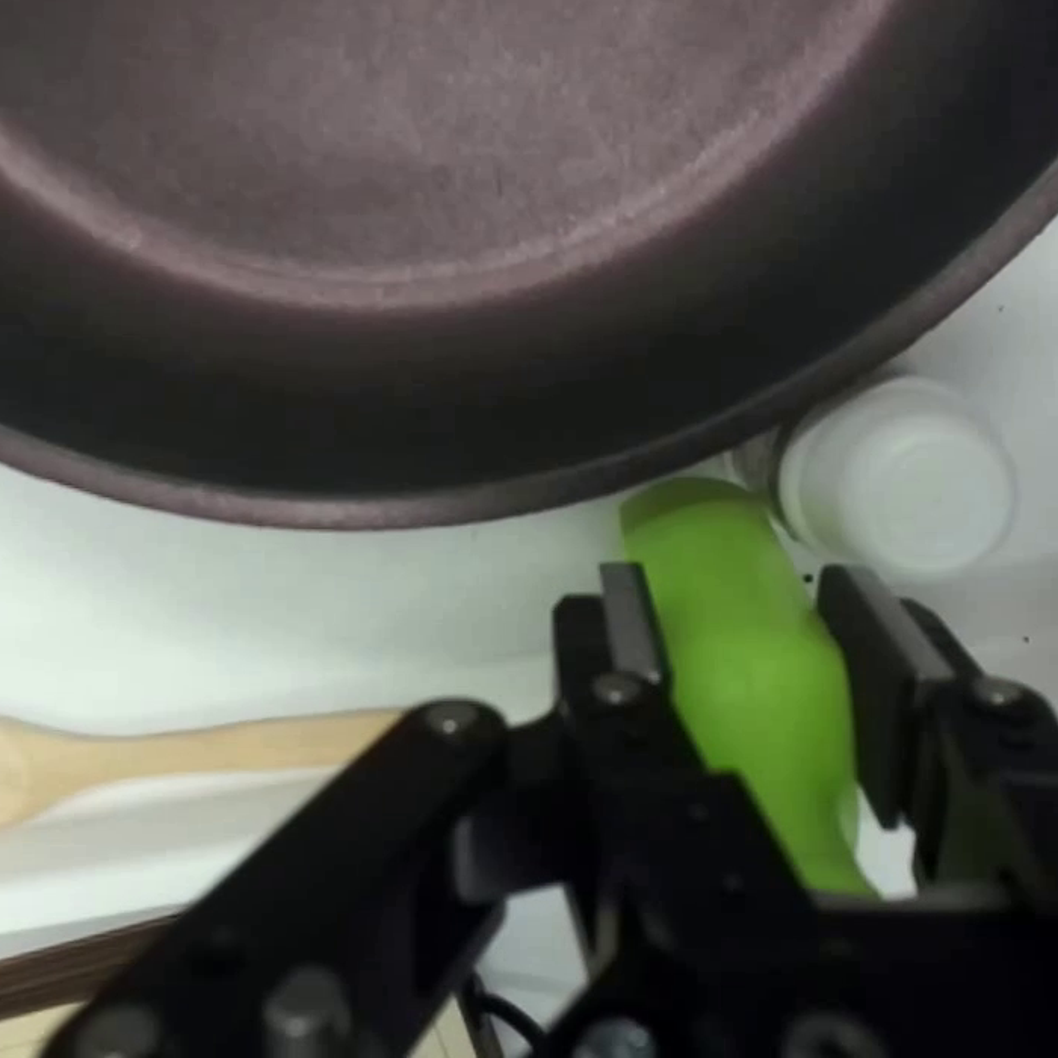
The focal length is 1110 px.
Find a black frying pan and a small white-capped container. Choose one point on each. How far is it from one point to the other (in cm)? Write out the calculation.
Black frying pan: pixel (303, 247), depth ≈ 23.8 cm
Small white-capped container: pixel (886, 478), depth ≈ 18.1 cm
Gap across the image ≈ 11.8 cm
Depth gap = 23.8 − 18.1 = 5.7 cm
Distance = √(gap across the image² + depth gap²) = √(11.8² + 5.7²) = 13.1 cm
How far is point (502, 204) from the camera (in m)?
0.23
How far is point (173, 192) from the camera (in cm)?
23.7
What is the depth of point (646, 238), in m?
0.23
